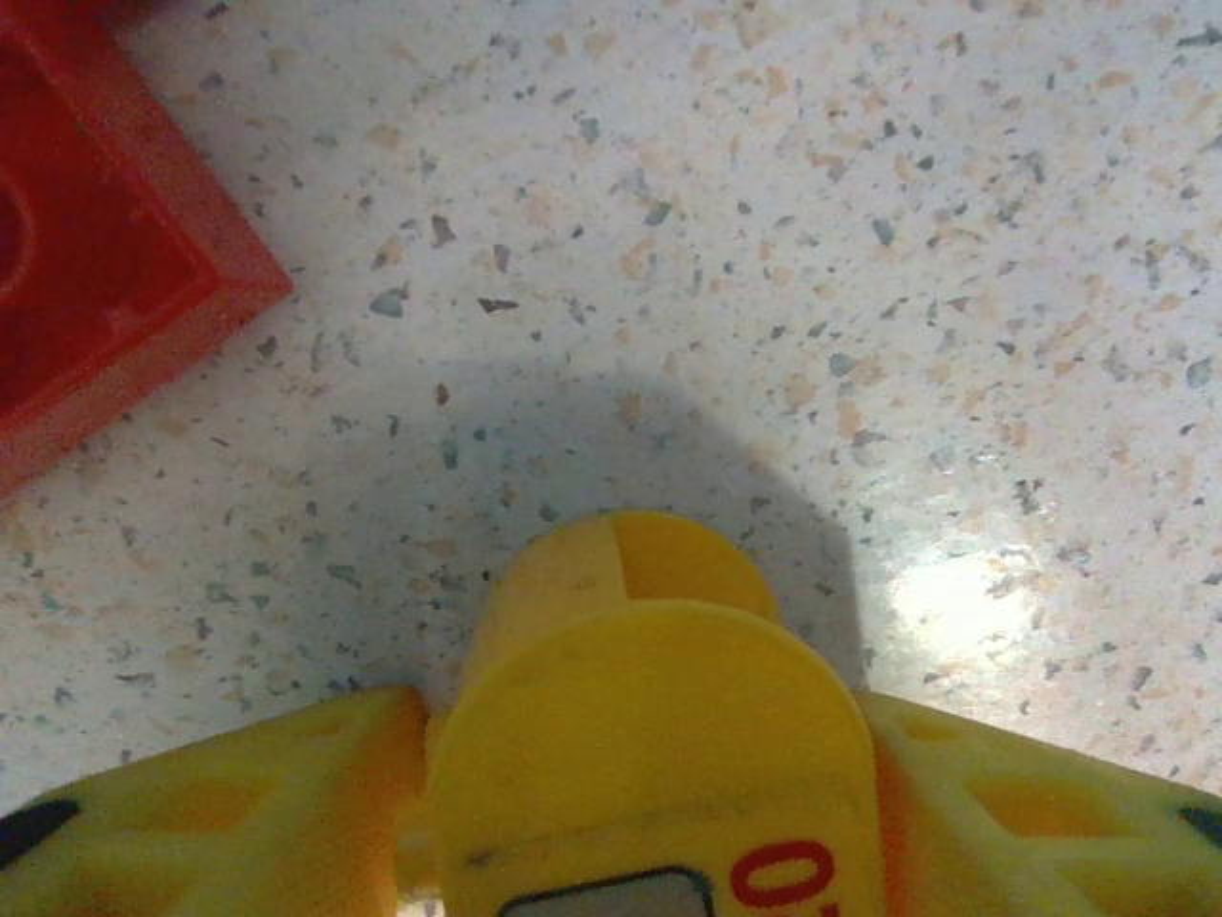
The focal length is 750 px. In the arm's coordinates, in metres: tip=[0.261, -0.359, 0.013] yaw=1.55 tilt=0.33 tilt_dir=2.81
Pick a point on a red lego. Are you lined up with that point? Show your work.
Red lego: pixel (96, 230)
Going straight down, the gripper lands at: (620, 730)
Gap right in the image ≈ -0.045 m
Gap up in the image ≈ 0.057 m
Image right, in the arm's axes = (cos(yaw), sin(yaw)) = (cos(1.55), sin(1.55)) = (0.021, 1.000)
Image up, in the arm's axes = (-sin(yaw), cos(yaw)) = (-1.000, 0.021)
Move = gap right × image right + gap up × image up = -0.045 × (0.021, 1.000) + 0.057 × (-1.000, 0.021) = (-0.058, -0.044) m
Goal = tip + move = (0.261, -0.359) + (-0.058, -0.044) = (0.203, -0.403) m
Length of the move = √((-0.058)² + (-0.044)²) = 0.073 m
Lined up (within 0.02 m)? 0.073 ≥ 0.02, so no
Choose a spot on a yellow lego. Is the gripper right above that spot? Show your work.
Yellow lego: pixel (640, 612)
Going straight down, the gripper lands at: (620, 730)
Gap right in the image ≈ -0.001 m
Gap up in the image ≈ 0.026 m
Image right, in the arm's axes = (cos(yaw), sin(yaw)) = (cos(1.55), sin(1.55)) = (0.021, 1.000)
Image up, in the arm's axes = (-sin(yaw), cos(yaw)) = (-1.000, 0.021)
Move = gap right × image right + gap up × image up = -0.001 × (0.021, 1.000) + 0.026 × (-1.000, 0.021) = (-0.026, 0.000) m
Goal = tip + move = (0.261, -0.359) + (-0.026, 0.000) = (0.235, -0.359) m
Length of the move = √((-0.026)² + 0.000²) = 0.026 m
Lined up (within 0.02 m)? 0.026 ≥ 0.02, so no
